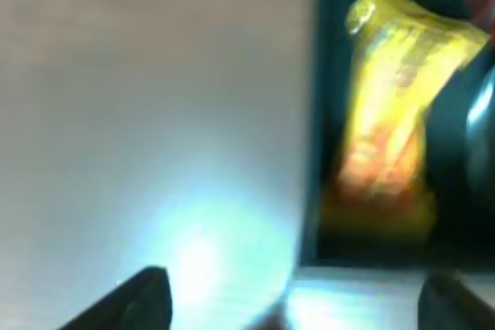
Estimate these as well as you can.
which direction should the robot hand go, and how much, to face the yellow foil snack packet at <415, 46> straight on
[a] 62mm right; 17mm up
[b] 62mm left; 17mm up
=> a
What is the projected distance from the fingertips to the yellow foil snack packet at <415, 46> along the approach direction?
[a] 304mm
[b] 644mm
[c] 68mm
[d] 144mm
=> d
